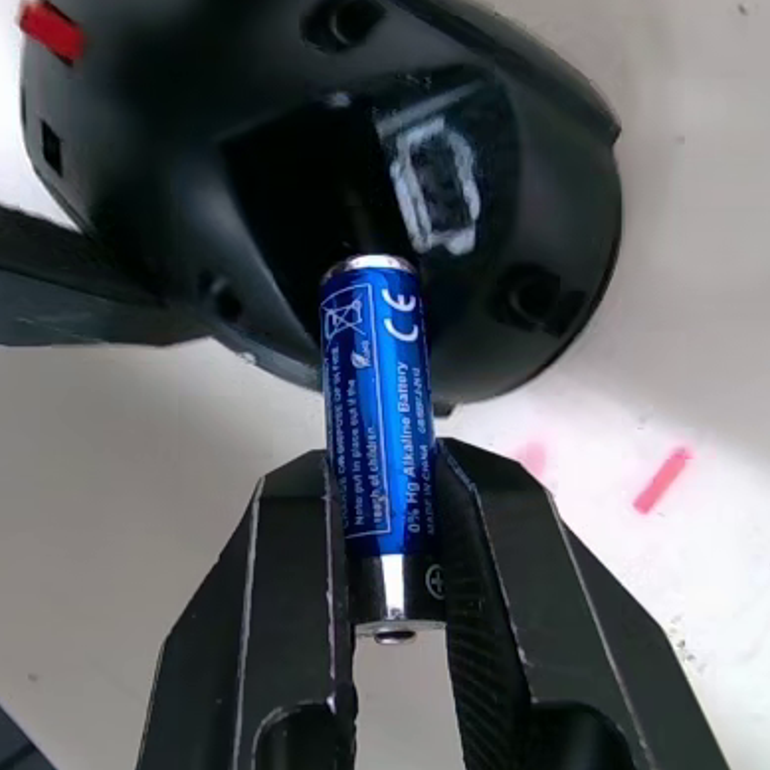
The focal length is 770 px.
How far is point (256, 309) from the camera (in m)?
0.11
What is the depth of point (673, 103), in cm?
10.5
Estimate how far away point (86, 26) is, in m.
0.11
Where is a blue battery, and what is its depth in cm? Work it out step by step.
Position in the image: (377, 416)
Endpoints: (367, 255), (394, 634)
Apparent span = √((394 - 367)² + (634 - 255)²) = 380 px
True span ≈ 4.9 cm
Distance = focal length × true span / apparent span = 770 × 4.9 / 380 = 9.9 cm
